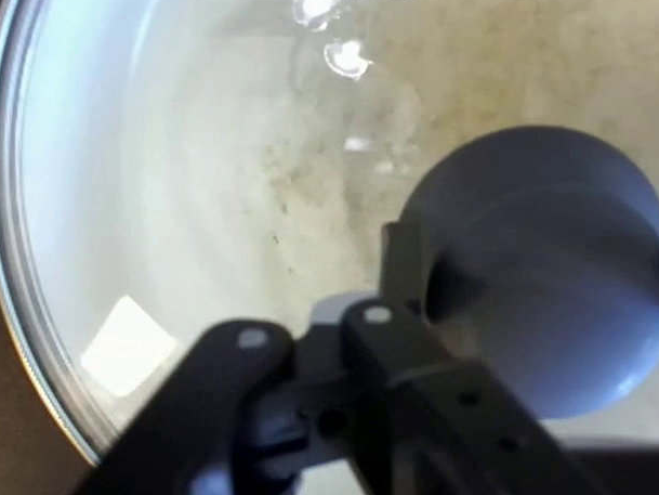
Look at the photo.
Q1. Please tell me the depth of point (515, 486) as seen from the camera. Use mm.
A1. Approx. 80 mm

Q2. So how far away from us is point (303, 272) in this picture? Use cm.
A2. Approx. 29.4 cm

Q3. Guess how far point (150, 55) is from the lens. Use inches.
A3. Approx. 10.4 in

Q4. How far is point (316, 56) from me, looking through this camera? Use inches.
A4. Approx. 10.5 in

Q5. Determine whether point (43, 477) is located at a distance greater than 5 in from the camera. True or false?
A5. True

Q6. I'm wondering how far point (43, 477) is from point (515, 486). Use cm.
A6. Approx. 29.5 cm

